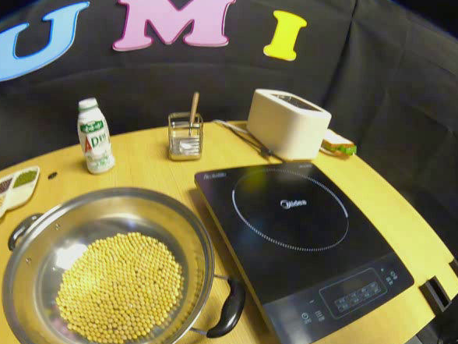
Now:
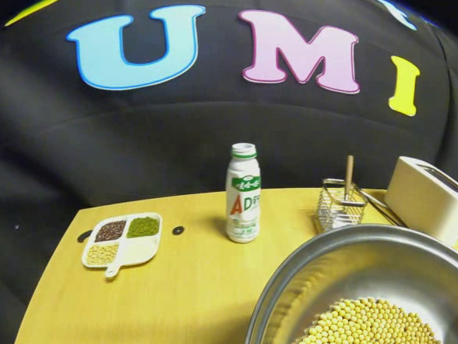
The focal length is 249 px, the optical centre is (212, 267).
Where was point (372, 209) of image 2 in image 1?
[231, 135]
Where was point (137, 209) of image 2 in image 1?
[22, 167]
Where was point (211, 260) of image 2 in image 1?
[72, 194]
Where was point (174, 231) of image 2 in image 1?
[49, 176]
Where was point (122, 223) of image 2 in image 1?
[10, 179]
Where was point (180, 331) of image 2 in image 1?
hidden
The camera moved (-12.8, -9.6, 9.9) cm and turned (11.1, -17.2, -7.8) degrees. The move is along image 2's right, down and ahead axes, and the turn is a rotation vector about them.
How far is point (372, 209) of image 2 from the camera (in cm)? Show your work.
In image 1: (231, 135)
Lens distortion: too large to triangulate
Depth ≈ 53.8 cm
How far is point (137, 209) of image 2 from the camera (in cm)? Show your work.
In image 1: (22, 167)
Lens distortion: too large to triangulate
Depth ≈ 60.4 cm
